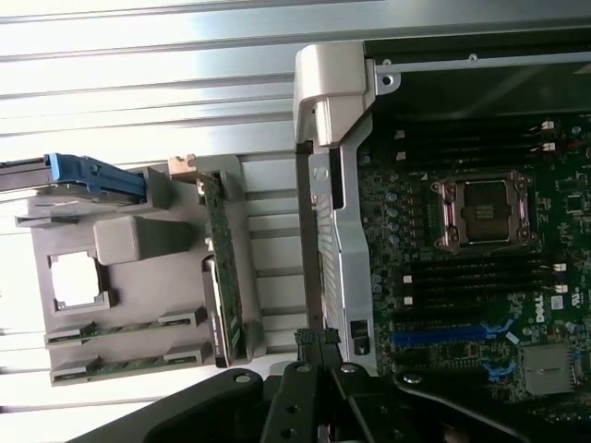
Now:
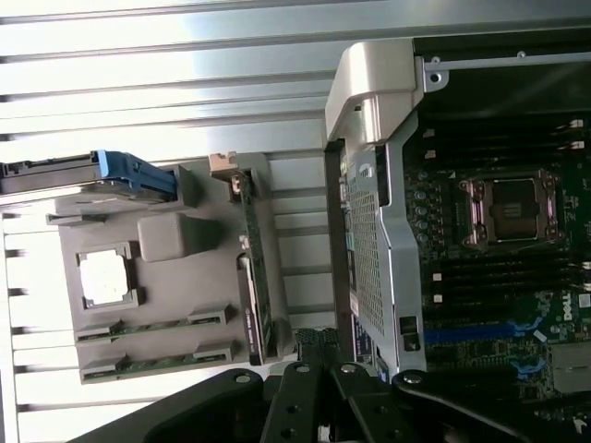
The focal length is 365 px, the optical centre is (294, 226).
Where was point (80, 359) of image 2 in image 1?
[52, 361]
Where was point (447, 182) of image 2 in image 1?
[419, 184]
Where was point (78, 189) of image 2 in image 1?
[34, 192]
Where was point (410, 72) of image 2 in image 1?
[360, 75]
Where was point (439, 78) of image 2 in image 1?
[391, 81]
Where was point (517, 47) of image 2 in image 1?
[470, 50]
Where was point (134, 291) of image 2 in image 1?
[105, 293]
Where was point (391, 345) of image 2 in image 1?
[344, 349]
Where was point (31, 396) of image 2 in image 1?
[5, 398]
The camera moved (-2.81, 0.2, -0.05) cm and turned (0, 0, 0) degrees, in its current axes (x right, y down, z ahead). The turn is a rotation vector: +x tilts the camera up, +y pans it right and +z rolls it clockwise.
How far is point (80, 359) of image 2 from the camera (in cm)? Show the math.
Same point in image 1: (52, 361)
Lens distortion: small
Corrected for the turn = (52, 361) rotated by (0, 0, 0) degrees = (52, 361)
Parallax in x = 52 - 80 = -28 px
Pixels from centre = 52 - 294 = -242 px
Depth = (focal length * move right - pixels from centre * move ahead) / parallax = (365 * (-2.81) - (-242) * (-0.05)) / (-28) = (-1025.65 - 12.1) / (-28) = -1037.75 / (-28) = 37.1 cm
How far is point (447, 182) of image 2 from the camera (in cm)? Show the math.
Same point in image 1: (419, 184)
Lens distortion: small
Corrected for the turn = (419, 184) rotated by (0, 0, 0) degrees = (419, 184)
Parallax in x = 419 - 447 = -28 px
Pixels from centre = 419 - 294 = 125 px
Depth = (focal length * move right - pixels from centre * move ahead) / parallax = (365 * (-2.81) - 125 * (-0.05)) / (-28) = (-1025.65 - (-6.25)) / (-28) = -1019.4 / (-28) = 36.4 cm
